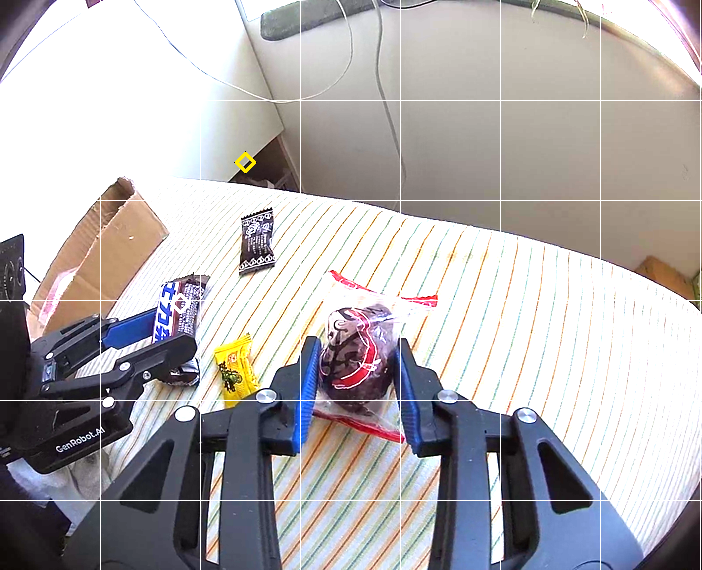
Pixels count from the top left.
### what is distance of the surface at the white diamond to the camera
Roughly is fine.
About 16 centimeters

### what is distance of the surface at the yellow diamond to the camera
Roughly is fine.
About 55 centimeters

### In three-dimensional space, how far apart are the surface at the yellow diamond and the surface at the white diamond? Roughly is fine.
About 50 centimeters

